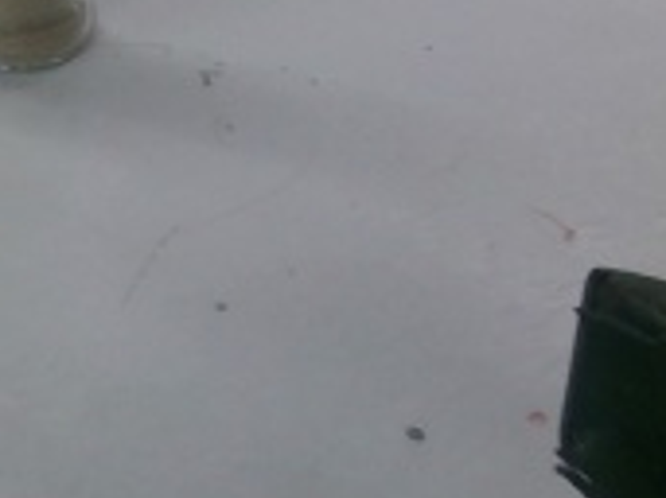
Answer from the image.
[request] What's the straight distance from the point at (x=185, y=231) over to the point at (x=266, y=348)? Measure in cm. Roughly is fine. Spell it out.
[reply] Four centimetres.
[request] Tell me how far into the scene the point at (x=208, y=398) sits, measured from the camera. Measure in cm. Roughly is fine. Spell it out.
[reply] Sixteen centimetres.
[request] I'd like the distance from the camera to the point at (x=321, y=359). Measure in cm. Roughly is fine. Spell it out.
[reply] Seventeen centimetres.
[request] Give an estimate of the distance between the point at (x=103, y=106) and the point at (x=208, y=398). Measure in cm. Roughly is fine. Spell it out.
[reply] Ten centimetres.
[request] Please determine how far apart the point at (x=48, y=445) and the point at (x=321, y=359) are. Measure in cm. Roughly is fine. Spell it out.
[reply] Five centimetres.
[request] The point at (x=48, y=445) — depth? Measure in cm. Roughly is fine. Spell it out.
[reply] Fifteen centimetres.
